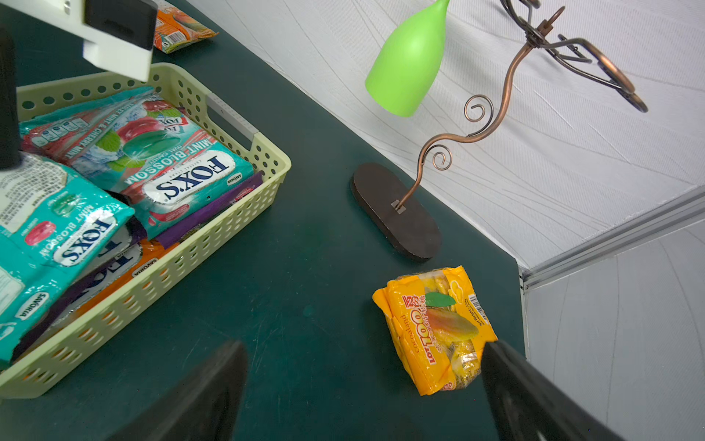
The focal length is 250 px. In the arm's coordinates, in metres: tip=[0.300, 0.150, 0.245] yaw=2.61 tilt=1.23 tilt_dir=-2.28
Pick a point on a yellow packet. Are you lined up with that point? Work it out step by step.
Yellow packet: at (434, 328)
Spot straight below the gripper: (259, 410)
Error right in the image: about 0.206 m
Error up in the image: about 0.093 m
Image right, in the arm's axes = (cos(yaw), sin(yaw)) = (cos(2.61), sin(2.61)) = (-0.862, 0.507)
Image up, in the arm's axes = (-sin(yaw), cos(yaw)) = (-0.507, -0.862)
Move = error right * image right + error up * image up = 0.206 * (-0.862, 0.507) + 0.093 * (-0.507, -0.862) = (-0.225, 0.024) m
Goal = tip + move = (0.300, 0.150) + (-0.225, 0.024) = (0.075, 0.174) m
Length of the move = sqrt((-0.225)^2 + 0.024^2) = 0.226 m
Lined up (within 0.02 m)? 0.226 >= 0.02, so no
